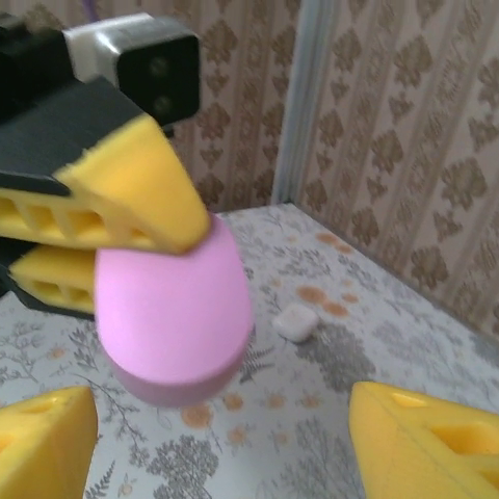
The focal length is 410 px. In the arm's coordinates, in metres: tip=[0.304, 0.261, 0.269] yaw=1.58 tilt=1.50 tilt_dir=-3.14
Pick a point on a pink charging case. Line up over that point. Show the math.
Pink charging case: pixel (175, 319)
Going straight down, the gripper lands at: (223, 403)
Error right in the picture ≈ -0.013 m
Error up in the picture ≈ 0.014 m
Picture right, in the arm's axes = (cos(yaw), sin(yaw)) = (cos(1.58), sin(1.58)) = (-0.009, 1.000)
Picture up, in the arm's axes = (-sin(yaw), cos(yaw)) = (-1.000, -0.009)
Move = error right × picture right + error up × picture up = -0.013 × (-0.009, 1.000) + 0.014 × (-1.000, -0.009) = (-0.014, -0.013) m
Target = tip + move = (0.304, 0.261) + (-0.014, -0.013) = (0.290, 0.248) m
Distance to move = √((-0.014)² + (-0.013)²) = 0.019 m
Lined up to begin with (within 0.02 m)? 0.019 < 0.02, so yes
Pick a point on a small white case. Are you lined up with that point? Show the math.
Small white case: pixel (296, 321)
Going straight down, the gripper lands at: (223, 403)
Error right in the picture ≈ 0.116 m
Error up in the picture ≈ 0.320 m
Picture right, in the arm's axes = (cos(yaw), sin(yaw)) = (cos(1.58), sin(1.58)) = (-0.009, 1.000)
Picture up, in the arm's axes = (-sin(yaw), cos(yaw)) = (-1.000, -0.009)
Move = error right × picture right + error up × picture up = 0.116 × (-0.009, 1.000) + 0.320 × (-1.000, -0.009) = (-0.321, 0.113) m
Target = tip + move = (0.304, 0.261) + (-0.321, 0.113) = (-0.017, 0.374) m
Distance to move = √((-0.321)² + 0.113²) = 0.340 m
Lined up (within 0.02 m)? 0.340 ≥ 0.02, so no
